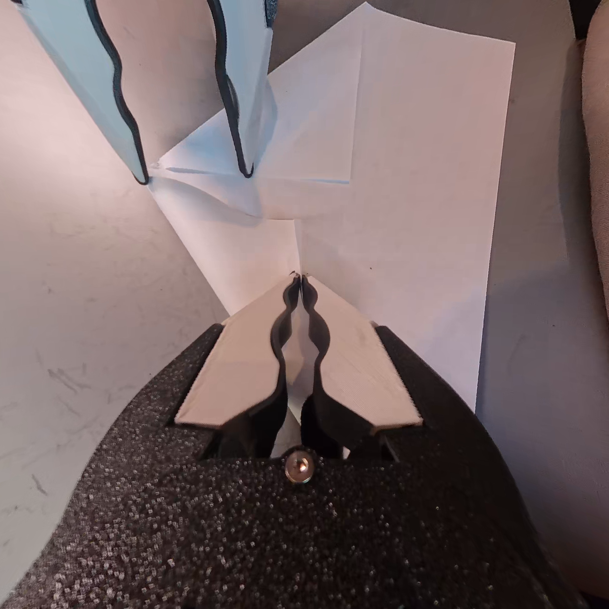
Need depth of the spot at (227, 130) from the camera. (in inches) ~6.5in
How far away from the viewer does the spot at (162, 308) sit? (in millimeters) ~154mm
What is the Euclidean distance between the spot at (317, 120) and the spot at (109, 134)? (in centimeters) ~11.7cm
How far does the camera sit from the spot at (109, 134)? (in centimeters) ~12.1cm
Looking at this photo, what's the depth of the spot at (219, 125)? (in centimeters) ~16.5cm
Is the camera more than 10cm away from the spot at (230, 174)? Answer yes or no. yes
